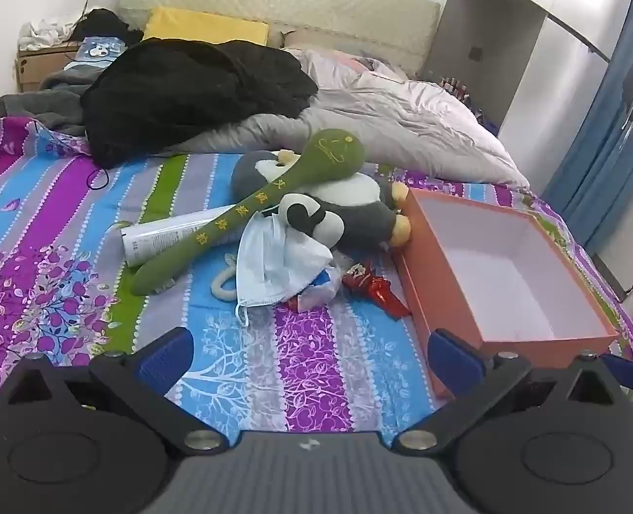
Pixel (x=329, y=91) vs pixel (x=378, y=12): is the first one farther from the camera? no
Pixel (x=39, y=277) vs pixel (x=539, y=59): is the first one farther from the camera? no
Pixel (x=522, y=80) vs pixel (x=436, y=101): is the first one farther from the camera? yes
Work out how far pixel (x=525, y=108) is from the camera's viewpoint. Close to 1.81 metres.
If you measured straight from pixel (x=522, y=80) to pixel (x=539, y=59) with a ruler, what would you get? That's roughly 0.18 metres.
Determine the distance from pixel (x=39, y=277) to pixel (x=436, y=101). That's roughly 1.46 metres.
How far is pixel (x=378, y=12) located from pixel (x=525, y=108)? Estimated: 1.04 metres.
